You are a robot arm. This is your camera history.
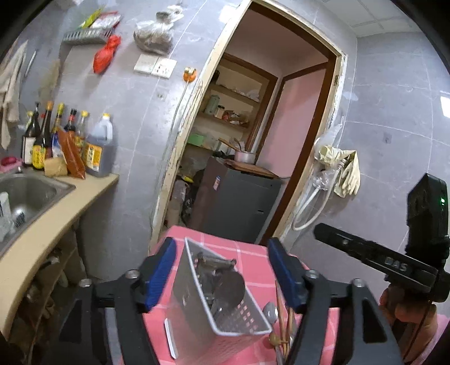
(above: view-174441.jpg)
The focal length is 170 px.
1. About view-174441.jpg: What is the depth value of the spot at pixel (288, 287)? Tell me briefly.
Maybe 0.08m.
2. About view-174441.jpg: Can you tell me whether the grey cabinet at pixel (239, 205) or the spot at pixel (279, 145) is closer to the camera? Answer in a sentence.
The grey cabinet at pixel (239, 205) is closer to the camera.
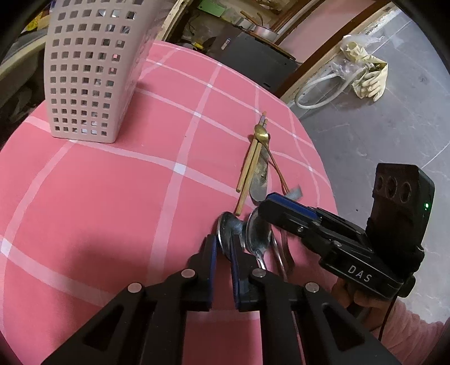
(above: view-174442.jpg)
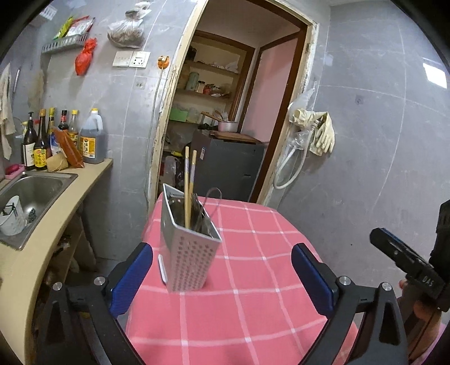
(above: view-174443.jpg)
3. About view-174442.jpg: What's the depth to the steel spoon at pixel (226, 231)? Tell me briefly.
Approximately 0.13m.
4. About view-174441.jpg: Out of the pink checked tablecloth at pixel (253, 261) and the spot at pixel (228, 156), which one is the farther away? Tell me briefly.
That would be the spot at pixel (228, 156).
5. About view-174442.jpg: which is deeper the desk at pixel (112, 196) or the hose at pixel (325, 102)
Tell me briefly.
The hose lies farther out.
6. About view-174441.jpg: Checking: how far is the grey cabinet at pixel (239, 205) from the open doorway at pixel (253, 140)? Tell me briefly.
1.03m or so.
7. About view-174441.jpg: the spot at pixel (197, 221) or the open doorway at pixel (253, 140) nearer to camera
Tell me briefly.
The nearer one is the spot at pixel (197, 221).
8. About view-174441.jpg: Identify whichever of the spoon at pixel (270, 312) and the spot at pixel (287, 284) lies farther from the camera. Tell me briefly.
the spoon at pixel (270, 312)
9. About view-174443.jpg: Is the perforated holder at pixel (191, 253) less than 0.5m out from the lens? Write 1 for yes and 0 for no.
1
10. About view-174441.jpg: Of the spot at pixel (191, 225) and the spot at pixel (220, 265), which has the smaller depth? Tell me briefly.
It looks like the spot at pixel (220, 265) is nearer.
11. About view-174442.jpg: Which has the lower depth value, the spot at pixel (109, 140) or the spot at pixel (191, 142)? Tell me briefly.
Looks like the spot at pixel (109, 140).
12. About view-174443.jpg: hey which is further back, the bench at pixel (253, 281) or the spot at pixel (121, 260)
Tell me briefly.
Probably the spot at pixel (121, 260).
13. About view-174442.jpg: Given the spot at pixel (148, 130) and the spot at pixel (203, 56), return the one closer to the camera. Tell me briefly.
Closer: the spot at pixel (148, 130)
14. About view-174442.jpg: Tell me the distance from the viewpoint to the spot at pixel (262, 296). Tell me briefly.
Looks like 0.06m.
